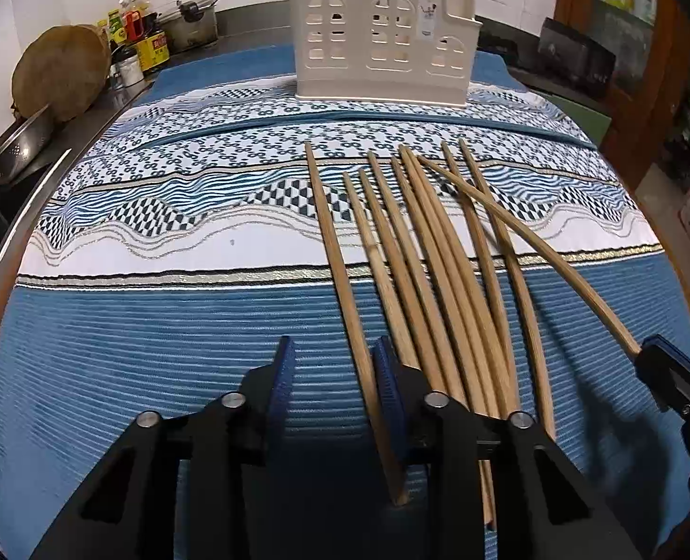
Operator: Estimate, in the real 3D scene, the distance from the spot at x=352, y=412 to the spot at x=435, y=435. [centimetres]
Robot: 5.5cm
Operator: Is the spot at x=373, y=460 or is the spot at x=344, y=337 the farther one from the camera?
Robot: The spot at x=344, y=337
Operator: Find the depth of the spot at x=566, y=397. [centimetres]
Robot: 11.3cm
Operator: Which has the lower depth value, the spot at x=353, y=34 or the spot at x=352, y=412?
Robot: The spot at x=352, y=412
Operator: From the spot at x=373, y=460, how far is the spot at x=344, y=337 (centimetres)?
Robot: 5.8cm
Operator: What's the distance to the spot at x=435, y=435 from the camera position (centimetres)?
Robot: 6.7cm
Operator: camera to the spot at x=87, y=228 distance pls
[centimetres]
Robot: 16.7cm
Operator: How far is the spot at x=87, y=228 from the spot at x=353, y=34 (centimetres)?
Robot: 29.4cm
